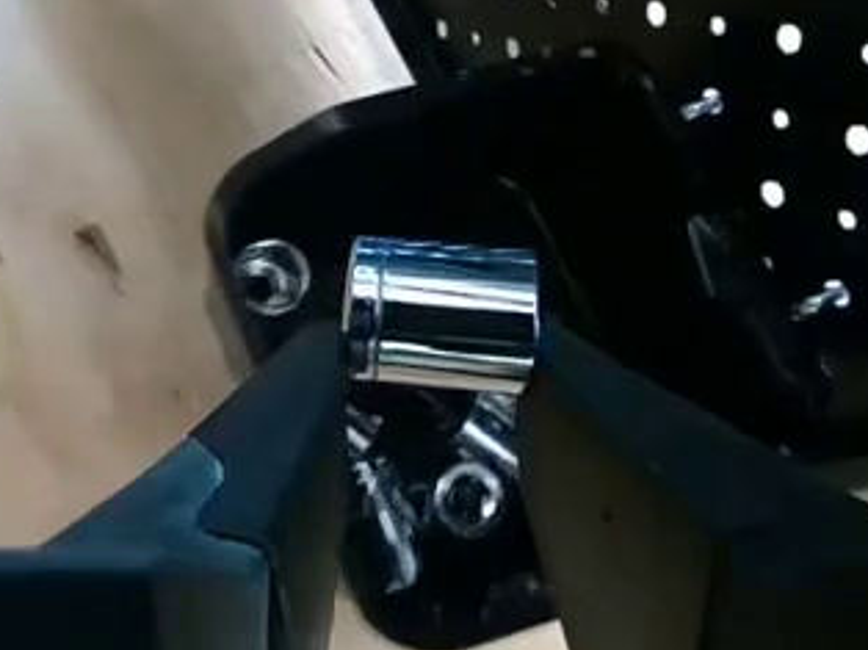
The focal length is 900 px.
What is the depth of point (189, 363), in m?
0.252
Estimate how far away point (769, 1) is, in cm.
19.1
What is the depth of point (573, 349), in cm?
9.4
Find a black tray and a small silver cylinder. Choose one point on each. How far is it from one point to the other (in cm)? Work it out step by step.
Black tray: at (402, 203), depth ≈ 20.5 cm
Small silver cylinder: at (438, 313), depth ≈ 10.0 cm
Difference across the image ≈ 1.3 cm
Depth difference = 20.5 - 10.0 = 10.5 cm
Total distance = √(difference across the image² + depth difference²) = √(1.3² + 10.5²) = 10.6 cm
